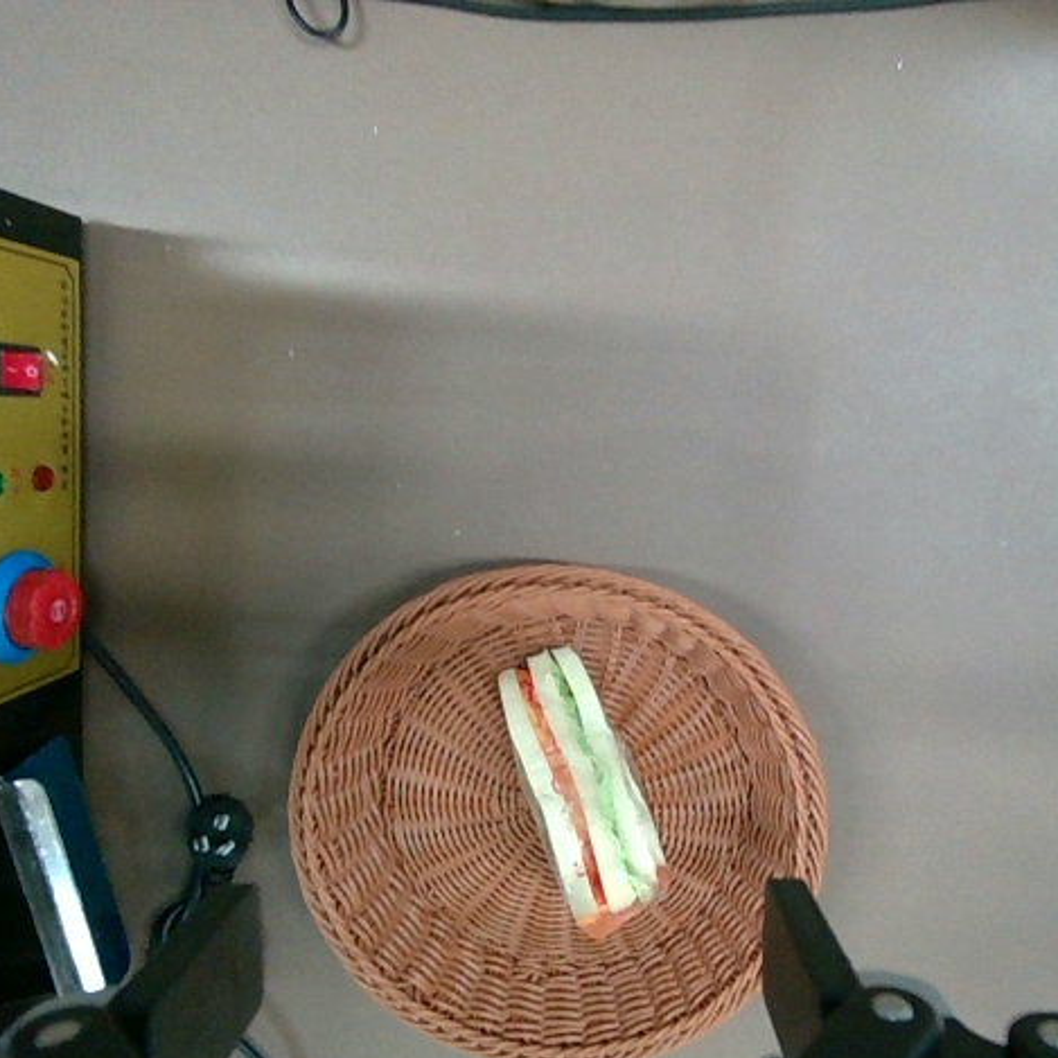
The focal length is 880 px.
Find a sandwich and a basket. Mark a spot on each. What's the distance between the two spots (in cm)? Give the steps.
Sandwich: pixel (580, 783), depth ~ 43.9 cm
Basket: pixel (386, 747), depth ~ 51.4 cm
Offset across the image ~ 11.9 cm
Depth offset = 51.4 - 43.9 = 7.5 cm
Total distance = sqrt(offset across the image**2 + depth offset**2) = sqrt(11.9**2 + 7.5**2) = 14.1 cm
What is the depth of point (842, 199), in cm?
47.8
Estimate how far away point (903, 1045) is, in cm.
10.4
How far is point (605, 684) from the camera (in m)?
0.502
